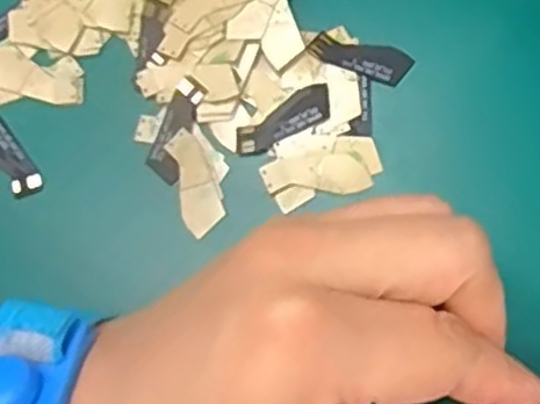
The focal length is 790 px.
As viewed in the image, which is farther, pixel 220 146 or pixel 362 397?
pixel 220 146

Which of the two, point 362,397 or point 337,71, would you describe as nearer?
point 362,397

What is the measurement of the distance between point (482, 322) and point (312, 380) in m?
0.050

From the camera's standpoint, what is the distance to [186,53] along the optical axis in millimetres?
291

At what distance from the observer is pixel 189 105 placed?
0.946ft

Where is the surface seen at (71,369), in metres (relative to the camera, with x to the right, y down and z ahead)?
(-0.049, 0.041, 0.211)

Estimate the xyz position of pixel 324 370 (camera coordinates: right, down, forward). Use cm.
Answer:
(1.2, 3.6, 17.5)

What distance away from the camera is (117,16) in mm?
303

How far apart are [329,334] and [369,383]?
0.049 ft

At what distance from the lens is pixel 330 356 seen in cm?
17.5

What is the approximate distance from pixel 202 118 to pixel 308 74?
0.041 m

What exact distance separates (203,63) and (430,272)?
0.136 meters

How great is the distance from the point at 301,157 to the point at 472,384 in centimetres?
11.3

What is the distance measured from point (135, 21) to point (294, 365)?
17.3 centimetres

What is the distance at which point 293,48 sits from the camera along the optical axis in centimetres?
28.5

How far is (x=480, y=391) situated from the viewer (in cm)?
19.2

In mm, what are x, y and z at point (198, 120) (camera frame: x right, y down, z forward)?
(-25, -30, 288)

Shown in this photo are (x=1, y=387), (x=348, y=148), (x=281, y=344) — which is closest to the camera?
(x=281, y=344)

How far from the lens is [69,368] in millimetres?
211

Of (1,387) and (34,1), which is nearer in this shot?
(1,387)

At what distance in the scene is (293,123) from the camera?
280 millimetres

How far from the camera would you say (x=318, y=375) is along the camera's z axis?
175mm

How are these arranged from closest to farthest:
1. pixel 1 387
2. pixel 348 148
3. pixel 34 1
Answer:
pixel 1 387 → pixel 348 148 → pixel 34 1
